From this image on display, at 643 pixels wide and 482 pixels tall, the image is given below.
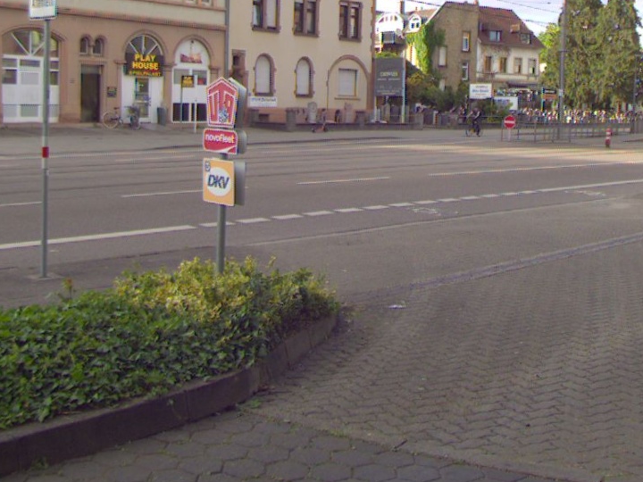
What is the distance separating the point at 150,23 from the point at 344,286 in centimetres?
3464

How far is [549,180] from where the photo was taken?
19.8 meters

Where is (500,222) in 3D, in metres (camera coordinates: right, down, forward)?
(2.63, -0.27, 12.93)

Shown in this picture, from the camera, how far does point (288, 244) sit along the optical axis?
10.8 metres

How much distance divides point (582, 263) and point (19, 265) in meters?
5.86

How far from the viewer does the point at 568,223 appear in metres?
12.9

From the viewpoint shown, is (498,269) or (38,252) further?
(498,269)

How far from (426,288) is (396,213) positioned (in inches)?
227

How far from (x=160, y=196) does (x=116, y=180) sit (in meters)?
2.51

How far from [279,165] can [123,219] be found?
9161 millimetres

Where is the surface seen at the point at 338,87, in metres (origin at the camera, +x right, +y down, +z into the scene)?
(1.04, -8.78, 51.56)

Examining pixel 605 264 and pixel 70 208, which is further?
pixel 70 208

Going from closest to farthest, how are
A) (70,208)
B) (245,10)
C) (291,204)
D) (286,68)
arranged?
1. (70,208)
2. (291,204)
3. (245,10)
4. (286,68)

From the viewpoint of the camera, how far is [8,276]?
8.27 metres

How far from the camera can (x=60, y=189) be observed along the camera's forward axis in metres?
15.2

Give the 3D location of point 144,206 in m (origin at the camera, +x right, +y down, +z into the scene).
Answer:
(-2.75, -0.52, 13.71)

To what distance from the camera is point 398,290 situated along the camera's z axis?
27.4 ft

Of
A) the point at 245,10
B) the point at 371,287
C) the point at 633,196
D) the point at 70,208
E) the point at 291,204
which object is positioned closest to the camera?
the point at 371,287

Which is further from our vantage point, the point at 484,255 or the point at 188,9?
the point at 188,9

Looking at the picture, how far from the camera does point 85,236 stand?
11.1 metres

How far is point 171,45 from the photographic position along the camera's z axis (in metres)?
41.7

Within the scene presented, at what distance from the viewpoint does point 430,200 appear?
15695 millimetres

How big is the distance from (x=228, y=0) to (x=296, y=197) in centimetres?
3082
